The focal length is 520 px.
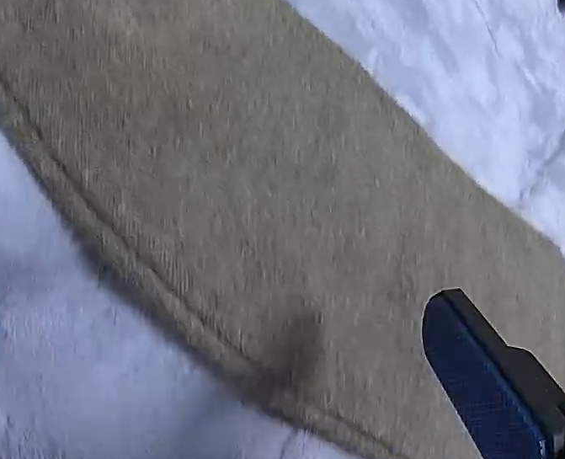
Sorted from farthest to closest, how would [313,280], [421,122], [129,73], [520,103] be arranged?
1. [520,103]
2. [421,122]
3. [313,280]
4. [129,73]

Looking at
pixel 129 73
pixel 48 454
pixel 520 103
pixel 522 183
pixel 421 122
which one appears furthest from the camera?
pixel 520 103

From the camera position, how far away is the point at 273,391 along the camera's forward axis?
12.3 cm

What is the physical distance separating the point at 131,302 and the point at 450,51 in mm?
198

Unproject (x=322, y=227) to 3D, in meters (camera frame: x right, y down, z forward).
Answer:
(0.011, 0.000, 0.142)

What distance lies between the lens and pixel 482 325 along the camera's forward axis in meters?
0.10

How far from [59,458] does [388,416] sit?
89 mm

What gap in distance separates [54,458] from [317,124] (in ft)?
0.36

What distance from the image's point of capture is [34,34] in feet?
0.33

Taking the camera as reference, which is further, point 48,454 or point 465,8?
point 465,8

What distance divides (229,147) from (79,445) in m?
0.08

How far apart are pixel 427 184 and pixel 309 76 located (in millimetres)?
59

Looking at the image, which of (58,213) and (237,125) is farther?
(237,125)

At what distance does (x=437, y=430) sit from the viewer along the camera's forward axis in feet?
0.50

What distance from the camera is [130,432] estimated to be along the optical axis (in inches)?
4.10

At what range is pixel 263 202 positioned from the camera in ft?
0.43

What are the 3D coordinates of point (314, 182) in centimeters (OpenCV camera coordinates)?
(0.9, -1.3, 14.3)

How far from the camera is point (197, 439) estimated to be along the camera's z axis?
0.368ft

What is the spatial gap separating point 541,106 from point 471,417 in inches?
11.28

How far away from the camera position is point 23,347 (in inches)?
3.74

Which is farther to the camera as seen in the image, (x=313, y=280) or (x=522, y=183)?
(x=522, y=183)

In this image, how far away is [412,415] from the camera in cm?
14.8

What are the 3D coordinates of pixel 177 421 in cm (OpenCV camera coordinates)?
(-2.2, 4.4, 11.1)
